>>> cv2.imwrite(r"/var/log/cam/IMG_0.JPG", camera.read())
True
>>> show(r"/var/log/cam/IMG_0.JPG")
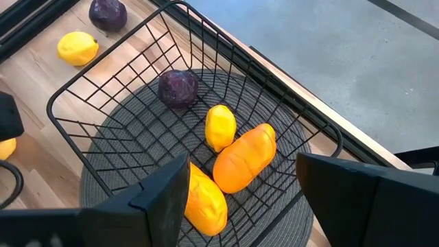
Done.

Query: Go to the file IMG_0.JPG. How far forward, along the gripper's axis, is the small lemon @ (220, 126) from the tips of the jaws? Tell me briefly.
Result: 8.0 inches.
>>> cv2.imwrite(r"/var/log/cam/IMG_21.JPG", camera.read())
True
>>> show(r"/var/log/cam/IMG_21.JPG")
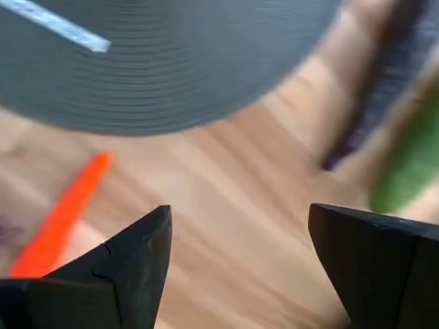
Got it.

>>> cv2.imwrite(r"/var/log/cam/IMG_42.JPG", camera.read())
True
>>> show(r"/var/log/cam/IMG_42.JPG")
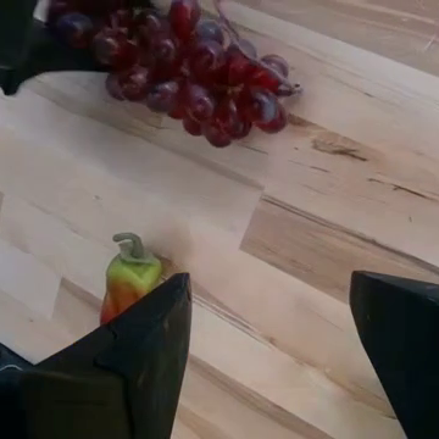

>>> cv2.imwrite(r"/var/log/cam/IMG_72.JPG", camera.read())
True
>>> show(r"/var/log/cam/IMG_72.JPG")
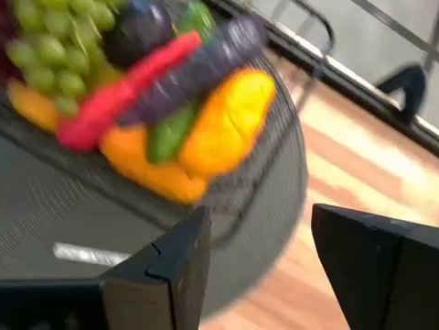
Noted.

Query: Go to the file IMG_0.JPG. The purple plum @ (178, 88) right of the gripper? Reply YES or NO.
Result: NO
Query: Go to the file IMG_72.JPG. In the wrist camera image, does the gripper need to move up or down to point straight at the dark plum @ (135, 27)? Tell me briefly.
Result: Up, in the camera frame.
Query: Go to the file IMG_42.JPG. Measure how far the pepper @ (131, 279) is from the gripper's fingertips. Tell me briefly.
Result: That's about 6.0 inches.
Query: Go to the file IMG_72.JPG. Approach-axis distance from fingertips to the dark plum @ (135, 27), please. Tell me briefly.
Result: Around 6.2 inches forward.
